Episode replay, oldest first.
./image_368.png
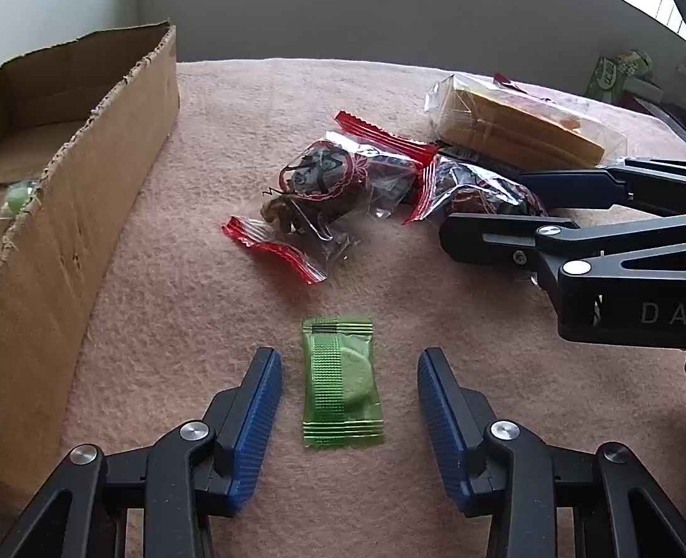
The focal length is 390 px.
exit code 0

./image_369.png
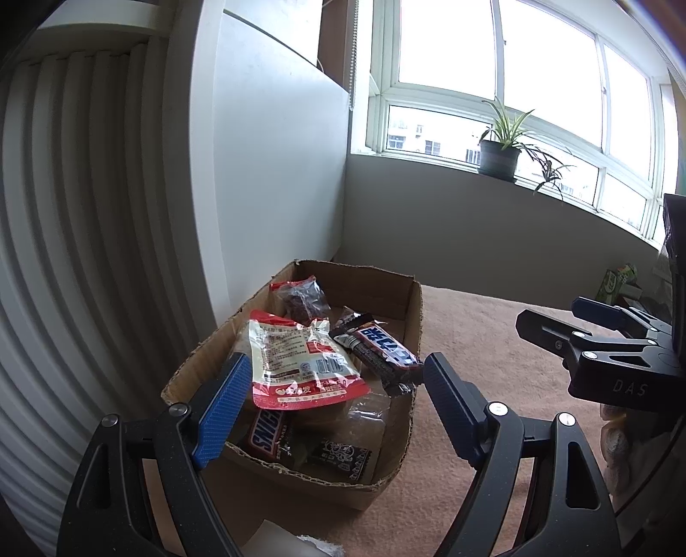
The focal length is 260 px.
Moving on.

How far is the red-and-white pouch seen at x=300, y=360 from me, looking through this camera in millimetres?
The red-and-white pouch seen at x=300, y=360 sits about 180 millimetres away.
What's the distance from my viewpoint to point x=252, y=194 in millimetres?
About 322 millimetres from the camera.
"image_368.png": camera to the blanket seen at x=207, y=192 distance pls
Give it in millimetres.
It's 181 millimetres away.
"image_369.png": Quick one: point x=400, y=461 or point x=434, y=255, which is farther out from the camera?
Point x=434, y=255, by depth.
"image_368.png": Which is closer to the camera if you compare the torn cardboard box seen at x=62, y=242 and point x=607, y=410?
The torn cardboard box seen at x=62, y=242.
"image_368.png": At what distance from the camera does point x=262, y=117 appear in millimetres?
Depth: 233 millimetres.
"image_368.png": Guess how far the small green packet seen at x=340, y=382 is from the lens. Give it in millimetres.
Roughly 121 millimetres.
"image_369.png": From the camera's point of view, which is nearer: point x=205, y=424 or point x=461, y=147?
Point x=205, y=424, it seems.
